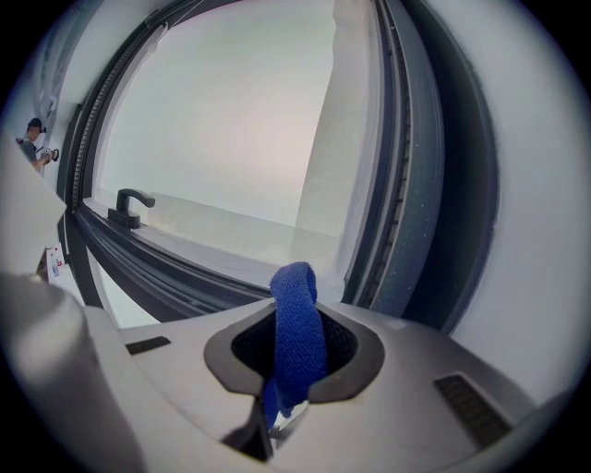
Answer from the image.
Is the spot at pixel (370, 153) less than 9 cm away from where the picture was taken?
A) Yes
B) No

B)

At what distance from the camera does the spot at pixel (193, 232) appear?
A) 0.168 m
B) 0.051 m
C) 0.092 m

A)

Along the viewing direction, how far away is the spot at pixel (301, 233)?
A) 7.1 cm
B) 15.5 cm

B)

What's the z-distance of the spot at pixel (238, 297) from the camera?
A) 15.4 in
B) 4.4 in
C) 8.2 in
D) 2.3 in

B)

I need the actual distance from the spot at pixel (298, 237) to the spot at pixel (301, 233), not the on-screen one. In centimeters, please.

0.6 cm

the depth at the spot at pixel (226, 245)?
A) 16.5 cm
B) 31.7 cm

A)

